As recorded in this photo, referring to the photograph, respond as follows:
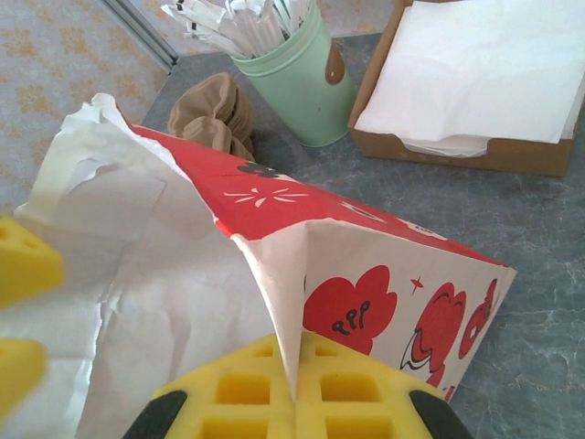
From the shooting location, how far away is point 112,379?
19.4cm

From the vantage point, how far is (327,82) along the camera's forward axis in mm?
405

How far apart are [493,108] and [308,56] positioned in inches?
7.40

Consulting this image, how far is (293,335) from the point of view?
0.072m

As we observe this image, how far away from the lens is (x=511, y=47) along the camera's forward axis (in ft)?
1.170

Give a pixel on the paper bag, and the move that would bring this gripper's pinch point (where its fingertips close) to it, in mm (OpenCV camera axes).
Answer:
(302, 220), offset (1, -34, -6)

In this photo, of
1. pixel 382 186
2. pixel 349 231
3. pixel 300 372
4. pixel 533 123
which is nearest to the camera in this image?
pixel 300 372

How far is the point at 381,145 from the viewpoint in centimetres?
39.7

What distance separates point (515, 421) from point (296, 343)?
11.38 inches

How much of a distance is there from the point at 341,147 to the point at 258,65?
15.2 cm

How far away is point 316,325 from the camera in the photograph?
10.4cm

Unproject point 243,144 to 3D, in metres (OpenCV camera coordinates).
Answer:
(-0.073, -0.100, 0.495)

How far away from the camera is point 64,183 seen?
0.150 m

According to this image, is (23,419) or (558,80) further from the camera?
(558,80)

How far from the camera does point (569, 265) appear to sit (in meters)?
0.295

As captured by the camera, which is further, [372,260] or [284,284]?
[372,260]

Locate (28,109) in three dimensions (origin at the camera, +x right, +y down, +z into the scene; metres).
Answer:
(-0.495, -0.198, 0.655)

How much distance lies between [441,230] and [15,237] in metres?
0.337
